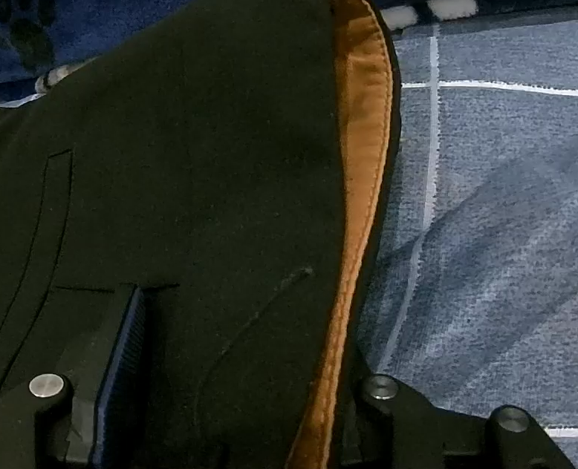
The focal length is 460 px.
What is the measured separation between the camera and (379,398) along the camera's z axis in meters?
0.08

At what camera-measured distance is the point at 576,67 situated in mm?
138

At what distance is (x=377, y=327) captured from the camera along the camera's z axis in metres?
0.12

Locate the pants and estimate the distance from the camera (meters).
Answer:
(178,125), 0.118 meters

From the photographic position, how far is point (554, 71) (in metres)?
0.14

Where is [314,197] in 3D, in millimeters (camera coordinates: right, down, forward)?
(6, -8, 102)

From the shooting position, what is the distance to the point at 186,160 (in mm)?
117

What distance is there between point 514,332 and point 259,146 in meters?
0.08

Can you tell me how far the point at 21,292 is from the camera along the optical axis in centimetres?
13.0

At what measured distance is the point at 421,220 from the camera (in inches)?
5.11

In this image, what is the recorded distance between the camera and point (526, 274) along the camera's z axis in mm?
111

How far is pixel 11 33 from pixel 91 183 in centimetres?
15.6

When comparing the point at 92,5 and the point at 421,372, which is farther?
the point at 92,5

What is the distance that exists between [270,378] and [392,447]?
0.03 meters

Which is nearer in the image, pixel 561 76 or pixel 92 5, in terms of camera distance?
pixel 561 76

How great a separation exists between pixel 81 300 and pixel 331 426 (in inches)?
3.14

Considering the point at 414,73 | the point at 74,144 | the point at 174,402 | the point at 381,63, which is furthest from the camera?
the point at 414,73

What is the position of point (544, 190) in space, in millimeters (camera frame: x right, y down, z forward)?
(76, -11, 121)
